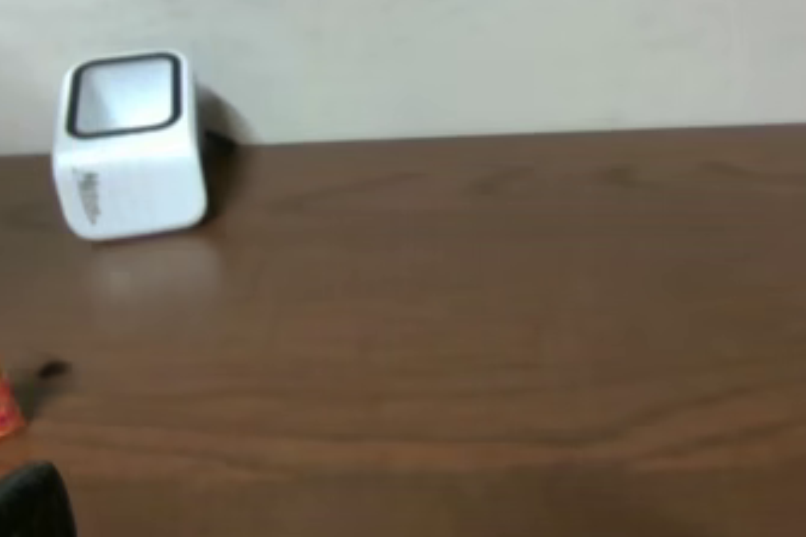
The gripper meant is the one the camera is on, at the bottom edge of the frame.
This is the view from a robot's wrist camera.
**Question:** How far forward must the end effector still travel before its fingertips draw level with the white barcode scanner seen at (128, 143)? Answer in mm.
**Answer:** Around 381 mm.

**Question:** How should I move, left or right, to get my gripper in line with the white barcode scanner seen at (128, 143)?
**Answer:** Left.

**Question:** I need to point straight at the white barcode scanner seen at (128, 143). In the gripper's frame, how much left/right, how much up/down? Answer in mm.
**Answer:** Left 198 mm, down 72 mm.

